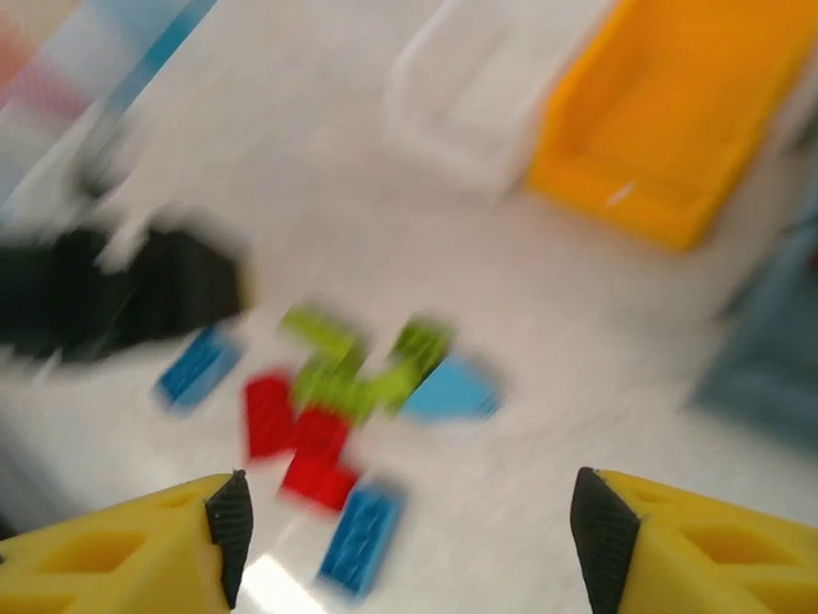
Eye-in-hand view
(1) Viewed upside down, would the blue brick at (x=362, y=537) look lower in the photo than the red lego at (x=269, y=409)?
Solution: no
(2) To make the centring error on the orange bin at (x=660, y=111) worse, should the camera be rotated right or left?
Solution: left
(3) Suppose the robot wants the orange bin at (x=660, y=111) to leave its view as fast as possible. Should it rotate the camera right or left?
Solution: left
